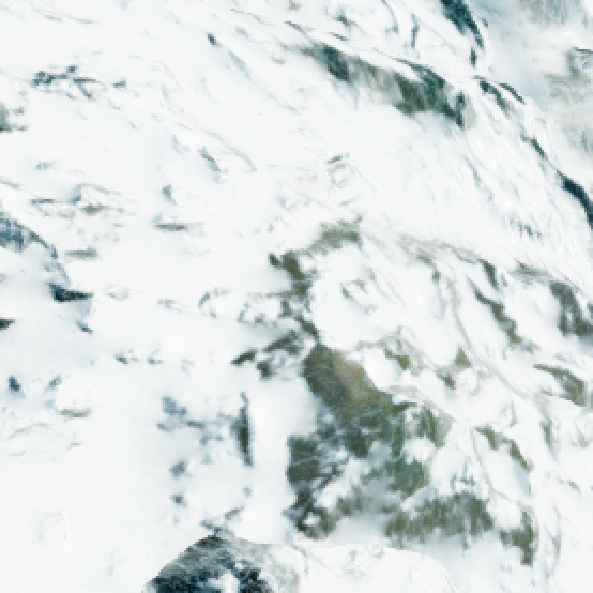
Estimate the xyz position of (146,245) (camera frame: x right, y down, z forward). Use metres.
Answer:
(-0.48, -0.17, 2.56)

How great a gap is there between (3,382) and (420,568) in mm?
1528

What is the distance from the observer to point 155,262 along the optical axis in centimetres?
255

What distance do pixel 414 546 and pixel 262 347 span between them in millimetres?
953

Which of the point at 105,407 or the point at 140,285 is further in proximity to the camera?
the point at 140,285

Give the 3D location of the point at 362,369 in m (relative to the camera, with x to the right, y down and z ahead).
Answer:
(0.27, 0.28, 2.64)

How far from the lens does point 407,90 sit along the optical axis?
4.63 m

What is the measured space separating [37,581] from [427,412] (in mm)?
1413

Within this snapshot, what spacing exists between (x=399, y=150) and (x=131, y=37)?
1.76 metres

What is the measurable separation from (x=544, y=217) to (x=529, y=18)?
2642 mm

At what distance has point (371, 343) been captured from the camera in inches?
109

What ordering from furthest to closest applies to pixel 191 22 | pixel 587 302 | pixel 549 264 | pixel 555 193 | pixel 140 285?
pixel 555 193 → pixel 549 264 → pixel 587 302 → pixel 191 22 → pixel 140 285

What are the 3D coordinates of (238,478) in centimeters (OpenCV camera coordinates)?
(-17, 59, 226)

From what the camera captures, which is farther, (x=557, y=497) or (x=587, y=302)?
(x=587, y=302)

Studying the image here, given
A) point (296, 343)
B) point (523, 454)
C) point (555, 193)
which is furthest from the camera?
point (555, 193)

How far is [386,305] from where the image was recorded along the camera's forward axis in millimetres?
3028

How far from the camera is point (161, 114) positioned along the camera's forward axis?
9.58 feet

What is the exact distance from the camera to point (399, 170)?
166 inches

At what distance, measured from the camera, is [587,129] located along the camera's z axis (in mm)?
6428

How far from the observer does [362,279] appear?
303 cm

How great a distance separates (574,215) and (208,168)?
387 centimetres

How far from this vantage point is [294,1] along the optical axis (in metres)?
4.31

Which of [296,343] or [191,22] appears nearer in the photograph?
[296,343]
